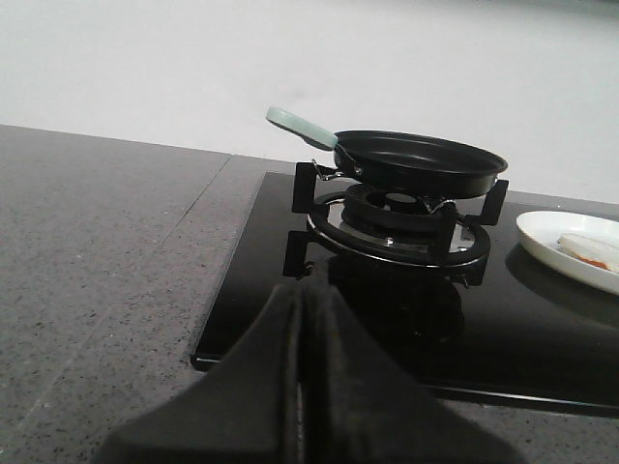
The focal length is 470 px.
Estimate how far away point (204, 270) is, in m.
0.354
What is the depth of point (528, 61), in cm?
68.6
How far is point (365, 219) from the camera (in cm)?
43.0
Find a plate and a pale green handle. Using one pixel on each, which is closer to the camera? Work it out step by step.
Plate: pixel (540, 227), depth ~ 49.7 cm
Pale green handle: pixel (316, 135), depth ~ 36.7 cm
Depths: 36.7 < 49.7
Closer: pale green handle
